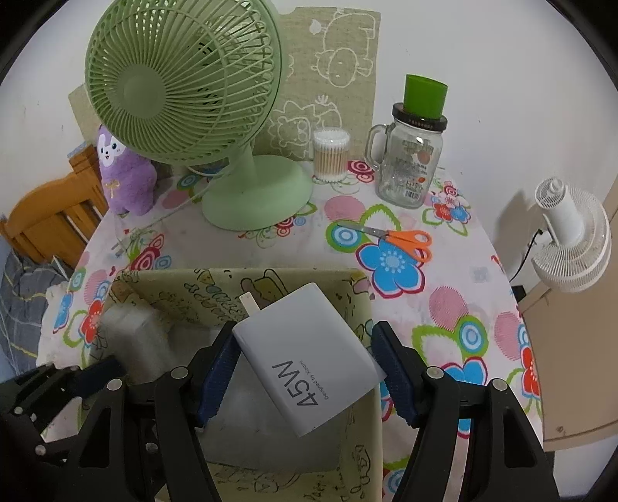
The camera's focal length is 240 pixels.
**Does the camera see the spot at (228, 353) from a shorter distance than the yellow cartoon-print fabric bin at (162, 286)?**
yes

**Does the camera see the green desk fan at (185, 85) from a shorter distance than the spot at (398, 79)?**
yes

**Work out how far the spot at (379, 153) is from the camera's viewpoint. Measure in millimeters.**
355 mm

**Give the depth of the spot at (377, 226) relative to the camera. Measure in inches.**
12.1 in

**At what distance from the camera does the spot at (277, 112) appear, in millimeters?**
342 mm

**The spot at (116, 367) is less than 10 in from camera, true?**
yes

